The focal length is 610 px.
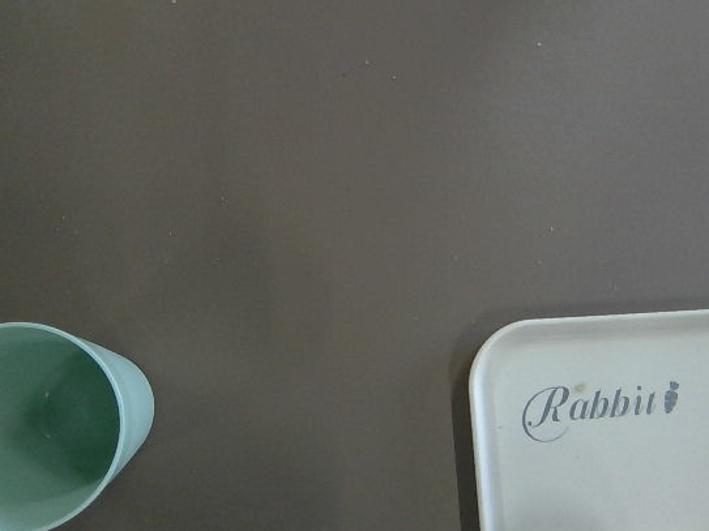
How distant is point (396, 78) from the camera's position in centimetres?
33.9

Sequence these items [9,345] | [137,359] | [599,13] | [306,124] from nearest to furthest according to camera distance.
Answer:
[9,345], [137,359], [306,124], [599,13]

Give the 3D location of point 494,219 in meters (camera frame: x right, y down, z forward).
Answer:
(0.077, -0.025, 0.331)

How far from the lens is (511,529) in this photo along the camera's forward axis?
0.998 ft

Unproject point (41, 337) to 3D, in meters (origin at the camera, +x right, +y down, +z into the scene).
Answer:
(-0.131, 0.030, 0.258)

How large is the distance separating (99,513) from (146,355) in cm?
7.8

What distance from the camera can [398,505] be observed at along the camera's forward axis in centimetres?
30.4

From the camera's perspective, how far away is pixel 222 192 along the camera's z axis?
0.323 metres

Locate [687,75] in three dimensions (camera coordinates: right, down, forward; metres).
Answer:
(0.196, -0.113, 0.352)

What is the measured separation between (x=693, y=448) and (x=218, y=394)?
0.826 feet

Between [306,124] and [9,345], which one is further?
[306,124]

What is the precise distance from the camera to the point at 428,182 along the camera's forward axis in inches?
13.04

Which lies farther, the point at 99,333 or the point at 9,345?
the point at 99,333

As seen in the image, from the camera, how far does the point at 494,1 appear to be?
13.80 inches

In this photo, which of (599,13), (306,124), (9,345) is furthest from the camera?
(599,13)

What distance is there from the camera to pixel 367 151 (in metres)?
0.331

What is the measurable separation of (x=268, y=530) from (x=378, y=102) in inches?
9.06

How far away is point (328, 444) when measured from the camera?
1.005ft

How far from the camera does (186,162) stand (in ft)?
1.063

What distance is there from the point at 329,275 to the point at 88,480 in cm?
14.8

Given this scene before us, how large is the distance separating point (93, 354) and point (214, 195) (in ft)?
0.364

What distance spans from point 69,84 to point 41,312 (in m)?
0.121
